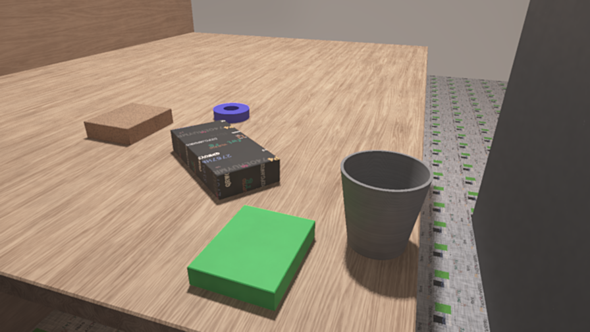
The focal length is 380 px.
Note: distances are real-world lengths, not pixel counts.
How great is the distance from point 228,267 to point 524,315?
0.97 meters

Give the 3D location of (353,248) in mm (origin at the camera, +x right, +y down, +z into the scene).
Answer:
(61, 87, 396)

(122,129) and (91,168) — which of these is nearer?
(91,168)

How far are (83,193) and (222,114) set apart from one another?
301 millimetres

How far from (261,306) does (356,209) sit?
0.12m

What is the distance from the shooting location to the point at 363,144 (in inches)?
25.46

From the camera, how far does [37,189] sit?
500mm

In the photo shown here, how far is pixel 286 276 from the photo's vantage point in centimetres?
33.8

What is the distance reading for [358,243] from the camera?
1.258 feet

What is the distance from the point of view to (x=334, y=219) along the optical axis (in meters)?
0.45

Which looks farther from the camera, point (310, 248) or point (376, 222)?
point (310, 248)

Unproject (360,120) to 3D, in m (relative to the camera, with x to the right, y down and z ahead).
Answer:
(0.131, -0.090, 0.753)

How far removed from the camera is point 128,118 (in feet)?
2.17

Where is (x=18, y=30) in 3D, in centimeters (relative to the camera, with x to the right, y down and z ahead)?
(-78.1, -38.3, 106.6)

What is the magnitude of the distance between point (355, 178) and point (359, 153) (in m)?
0.03

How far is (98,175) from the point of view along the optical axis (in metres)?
0.54

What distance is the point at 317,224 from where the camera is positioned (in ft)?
1.43

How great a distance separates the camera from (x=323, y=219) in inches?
17.59

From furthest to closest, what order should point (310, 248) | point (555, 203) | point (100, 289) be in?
point (555, 203) → point (310, 248) → point (100, 289)

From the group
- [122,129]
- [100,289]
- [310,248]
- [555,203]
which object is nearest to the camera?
[100,289]

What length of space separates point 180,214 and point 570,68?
100.6 centimetres

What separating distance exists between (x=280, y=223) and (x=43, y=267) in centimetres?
23.6
